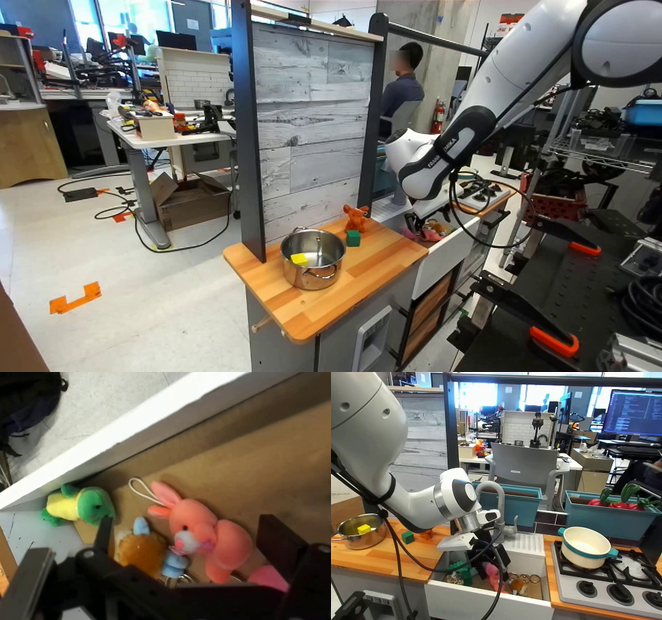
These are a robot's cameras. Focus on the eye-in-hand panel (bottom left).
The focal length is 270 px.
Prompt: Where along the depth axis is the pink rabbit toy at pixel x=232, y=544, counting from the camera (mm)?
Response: The depth is 188 millimetres.

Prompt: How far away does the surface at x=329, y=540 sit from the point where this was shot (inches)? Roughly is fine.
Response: That's 7 inches.

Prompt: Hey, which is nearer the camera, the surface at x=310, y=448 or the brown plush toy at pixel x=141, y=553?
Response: The surface at x=310, y=448 is in front.

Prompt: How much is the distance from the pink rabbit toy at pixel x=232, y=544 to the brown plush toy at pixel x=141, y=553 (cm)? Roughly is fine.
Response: 7 centimetres or so.

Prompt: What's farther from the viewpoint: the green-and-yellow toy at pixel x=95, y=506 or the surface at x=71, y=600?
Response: The green-and-yellow toy at pixel x=95, y=506, by depth.

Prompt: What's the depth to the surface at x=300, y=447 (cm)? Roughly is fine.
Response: The camera is 17 centimetres from the surface at x=300, y=447.

